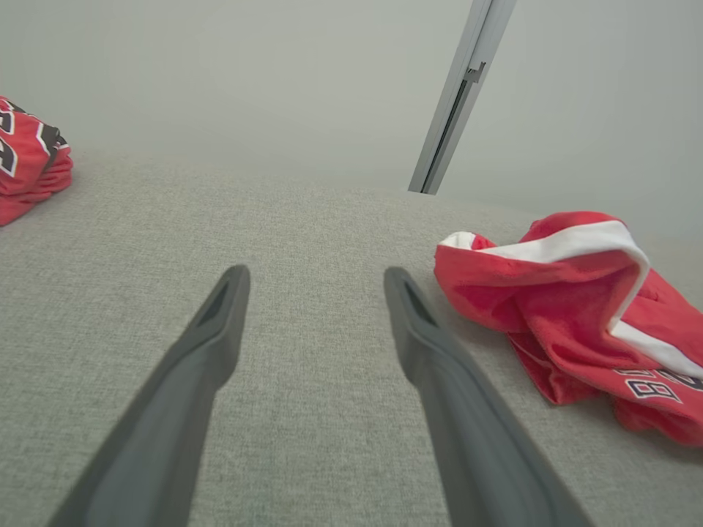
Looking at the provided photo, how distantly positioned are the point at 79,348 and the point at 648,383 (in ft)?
0.969

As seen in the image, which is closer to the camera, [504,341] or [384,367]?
[384,367]

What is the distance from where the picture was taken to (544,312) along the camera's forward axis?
0.668ft

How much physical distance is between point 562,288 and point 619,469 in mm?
98

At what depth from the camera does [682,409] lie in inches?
7.32

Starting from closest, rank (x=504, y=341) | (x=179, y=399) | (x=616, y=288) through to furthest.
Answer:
(x=179, y=399) < (x=616, y=288) < (x=504, y=341)

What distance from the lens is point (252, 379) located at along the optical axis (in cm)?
18.3

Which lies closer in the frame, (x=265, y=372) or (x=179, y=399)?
(x=179, y=399)

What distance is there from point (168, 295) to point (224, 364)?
0.156 m

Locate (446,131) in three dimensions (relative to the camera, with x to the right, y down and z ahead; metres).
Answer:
(0.189, -0.263, 0.718)

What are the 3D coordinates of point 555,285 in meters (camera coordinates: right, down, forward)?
(0.109, 0.011, 0.198)

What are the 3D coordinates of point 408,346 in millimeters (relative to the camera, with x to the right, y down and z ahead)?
(13, 19, 82)

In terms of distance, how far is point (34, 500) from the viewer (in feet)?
0.409

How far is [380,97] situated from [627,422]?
1.983ft

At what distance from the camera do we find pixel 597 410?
21.6cm

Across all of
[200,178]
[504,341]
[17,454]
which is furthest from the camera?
[200,178]

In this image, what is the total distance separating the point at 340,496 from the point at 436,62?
2.209ft

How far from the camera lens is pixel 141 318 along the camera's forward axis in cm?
19.6

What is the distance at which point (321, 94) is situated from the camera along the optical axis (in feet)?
2.103

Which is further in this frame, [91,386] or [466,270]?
[466,270]

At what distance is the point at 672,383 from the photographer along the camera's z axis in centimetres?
19.8

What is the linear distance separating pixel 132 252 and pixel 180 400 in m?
0.211

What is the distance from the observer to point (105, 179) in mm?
314
